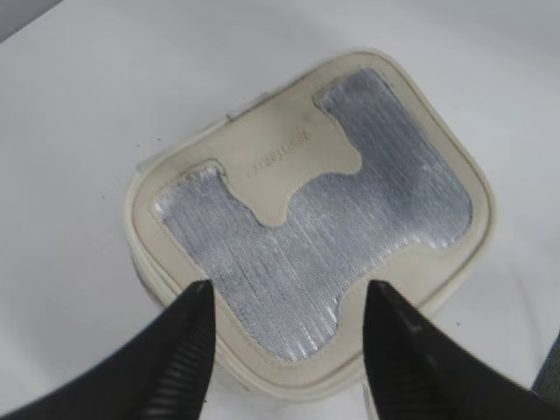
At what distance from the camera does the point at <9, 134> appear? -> 40.1 cm.
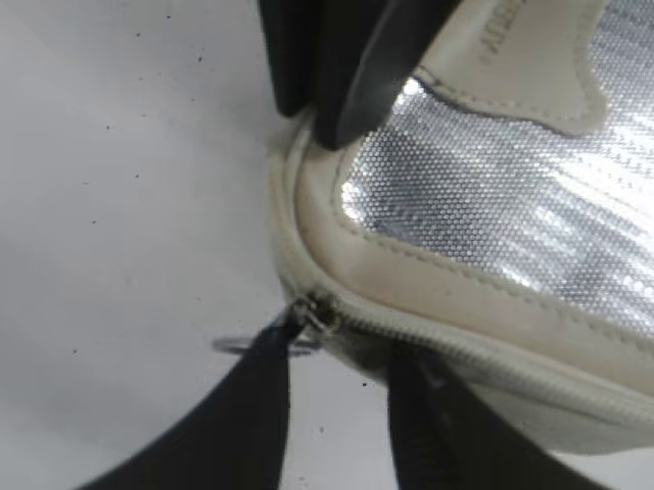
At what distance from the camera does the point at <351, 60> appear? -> 9.0 cm.
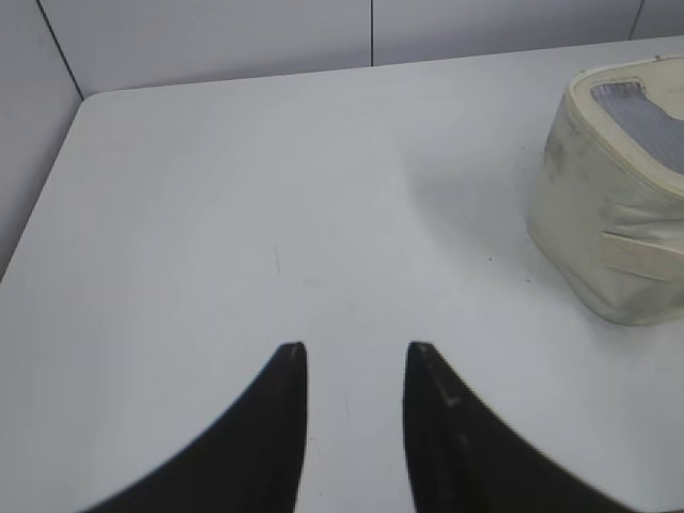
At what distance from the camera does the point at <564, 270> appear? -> 41.1 cm.
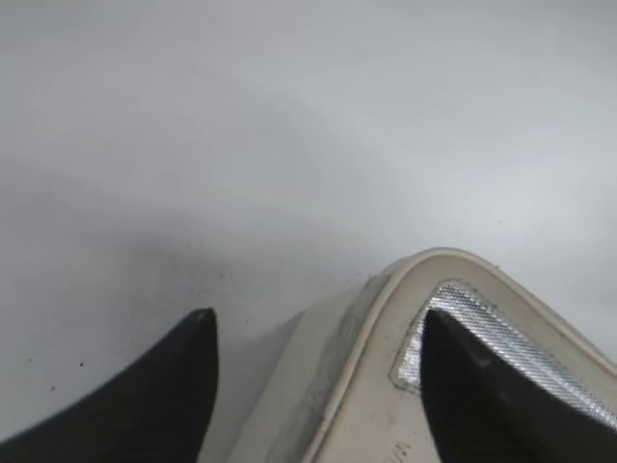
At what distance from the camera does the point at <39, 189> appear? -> 31.5 cm.
